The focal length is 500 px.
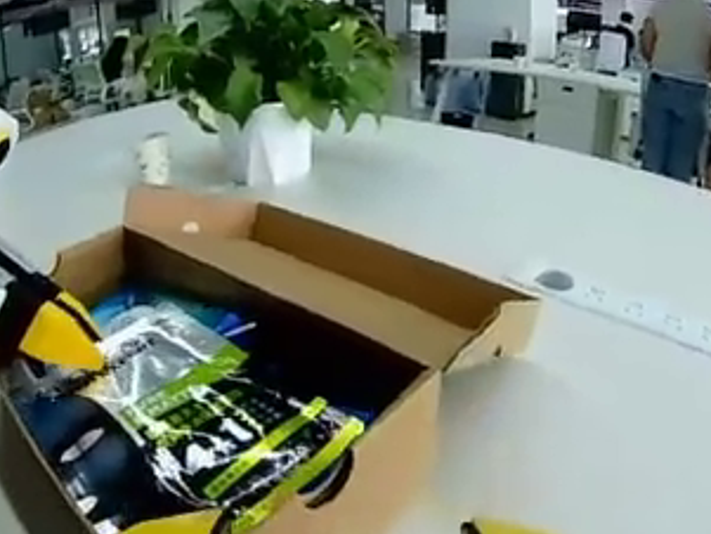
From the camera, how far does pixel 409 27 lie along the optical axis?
5.65m

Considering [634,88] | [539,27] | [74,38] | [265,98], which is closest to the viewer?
[265,98]

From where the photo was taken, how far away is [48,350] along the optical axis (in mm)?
222

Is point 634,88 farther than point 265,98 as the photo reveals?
Yes

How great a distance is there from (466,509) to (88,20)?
717.9cm

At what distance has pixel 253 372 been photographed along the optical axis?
24.5 cm

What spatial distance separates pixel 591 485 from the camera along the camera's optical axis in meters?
0.25

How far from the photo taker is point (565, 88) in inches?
110.45

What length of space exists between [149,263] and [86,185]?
1.860 ft

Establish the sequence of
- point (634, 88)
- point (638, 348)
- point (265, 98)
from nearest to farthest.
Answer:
point (638, 348)
point (265, 98)
point (634, 88)

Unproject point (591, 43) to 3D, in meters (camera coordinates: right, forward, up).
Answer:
(2.622, 4.704, 2.493)

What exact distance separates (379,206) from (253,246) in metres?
0.23

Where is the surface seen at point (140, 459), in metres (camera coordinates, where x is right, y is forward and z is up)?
(-0.093, 0.191, -0.083)

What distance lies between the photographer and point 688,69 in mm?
2008

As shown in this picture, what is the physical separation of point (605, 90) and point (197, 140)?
266.1 centimetres

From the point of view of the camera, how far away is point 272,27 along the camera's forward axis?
23.67 inches

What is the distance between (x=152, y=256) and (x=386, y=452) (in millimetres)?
246

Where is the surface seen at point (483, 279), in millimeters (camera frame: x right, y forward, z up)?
(96, 366, -9)

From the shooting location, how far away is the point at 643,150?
2.38 meters

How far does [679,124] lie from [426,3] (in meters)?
4.18

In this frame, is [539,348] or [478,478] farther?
[539,348]

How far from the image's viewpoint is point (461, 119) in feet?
13.23

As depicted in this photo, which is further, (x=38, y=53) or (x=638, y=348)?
(x=38, y=53)
